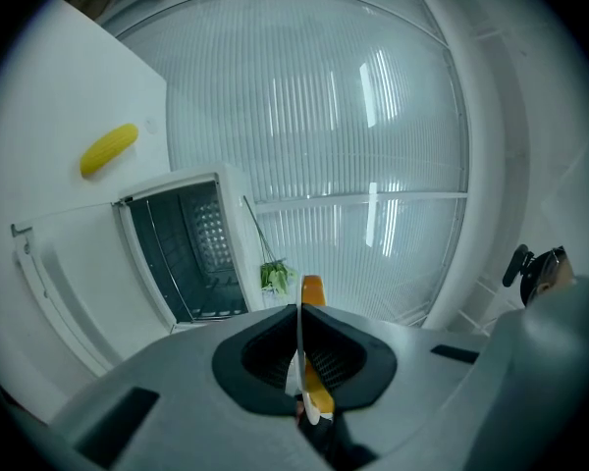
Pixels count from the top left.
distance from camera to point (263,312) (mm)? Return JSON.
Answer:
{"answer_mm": 91}
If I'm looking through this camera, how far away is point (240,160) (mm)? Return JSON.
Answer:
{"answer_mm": 450}
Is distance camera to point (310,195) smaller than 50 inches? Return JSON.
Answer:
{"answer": true}
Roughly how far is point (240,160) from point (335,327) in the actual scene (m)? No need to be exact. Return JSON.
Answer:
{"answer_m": 0.52}
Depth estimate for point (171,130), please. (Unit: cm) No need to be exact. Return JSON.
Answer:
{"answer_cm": 36}
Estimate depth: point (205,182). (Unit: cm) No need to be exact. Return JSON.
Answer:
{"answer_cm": 22}
